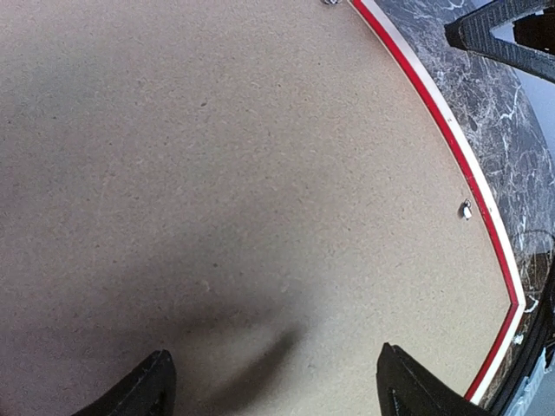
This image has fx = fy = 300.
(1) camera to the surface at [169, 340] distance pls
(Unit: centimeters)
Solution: 10.0 cm
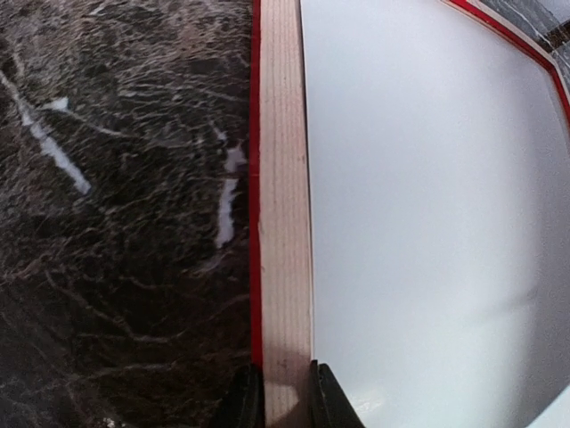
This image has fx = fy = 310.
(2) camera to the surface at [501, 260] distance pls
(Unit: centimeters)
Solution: 13.7 cm
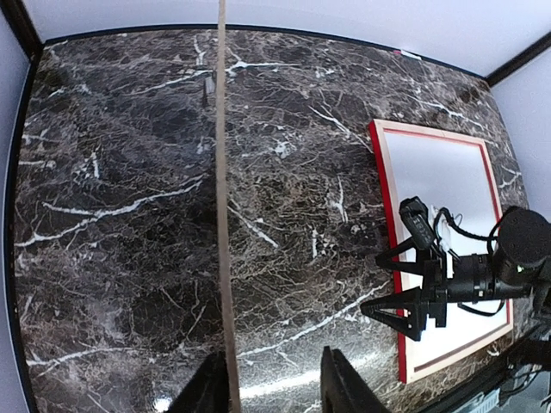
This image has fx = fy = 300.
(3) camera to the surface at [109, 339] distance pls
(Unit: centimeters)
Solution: 30.6 cm
